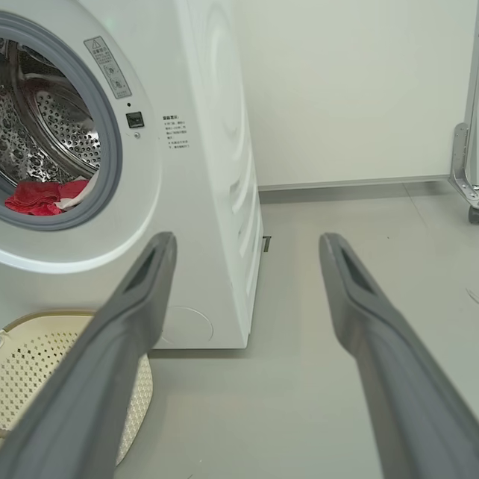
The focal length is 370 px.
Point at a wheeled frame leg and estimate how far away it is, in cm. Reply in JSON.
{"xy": [460, 183], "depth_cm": 105.0}
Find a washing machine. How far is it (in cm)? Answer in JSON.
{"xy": [56, 45], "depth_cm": 45.5}
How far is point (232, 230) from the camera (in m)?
0.61
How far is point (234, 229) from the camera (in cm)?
62.0
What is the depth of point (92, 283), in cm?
63.5
